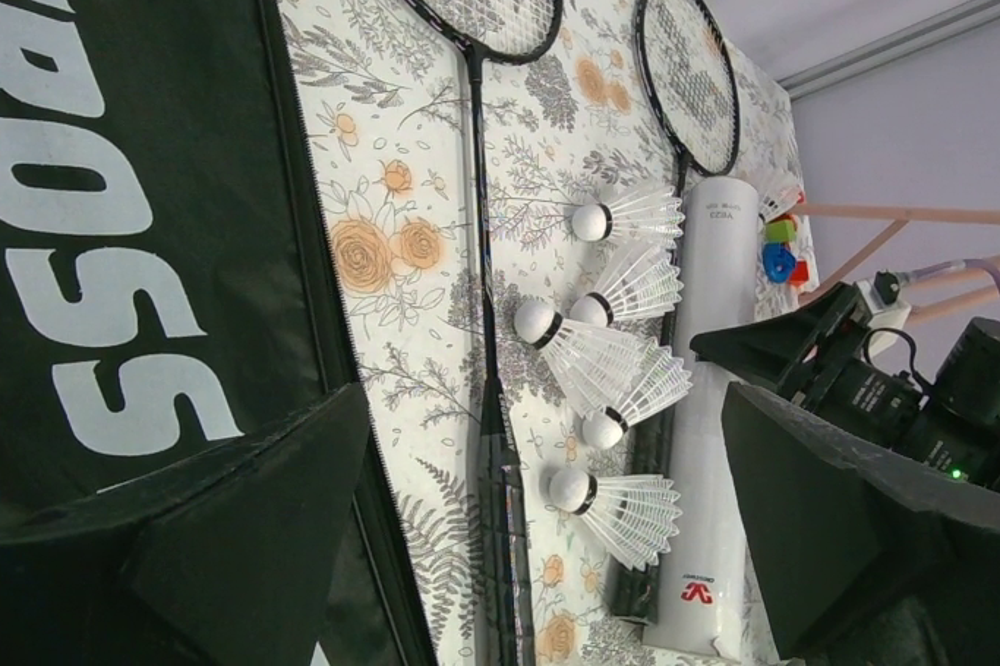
Farther from the gripper's fingertips: the racket handle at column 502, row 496 or the white tube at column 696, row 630?
Answer: The white tube.
Can you tell if the white feather shuttlecock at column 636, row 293 is to the right of your hand? True or false?
Answer: True.
In the image, to move the white feather shuttlecock to the racket handle, is the direction down or up?
Answer: Down.
